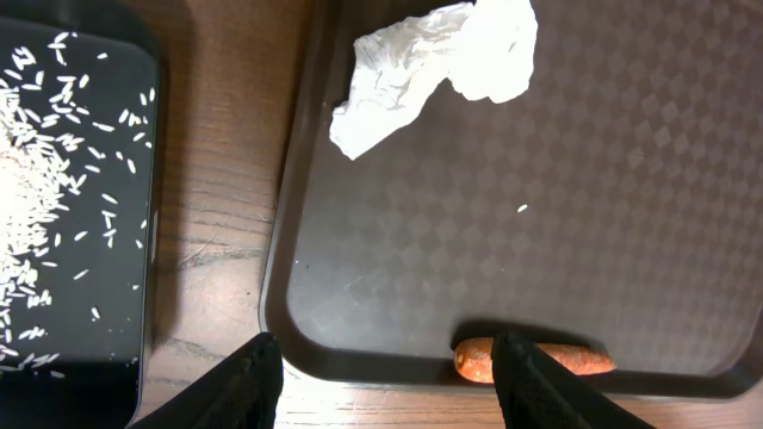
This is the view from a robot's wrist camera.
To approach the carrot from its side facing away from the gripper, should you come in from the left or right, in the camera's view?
right

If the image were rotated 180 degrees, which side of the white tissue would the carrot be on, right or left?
left

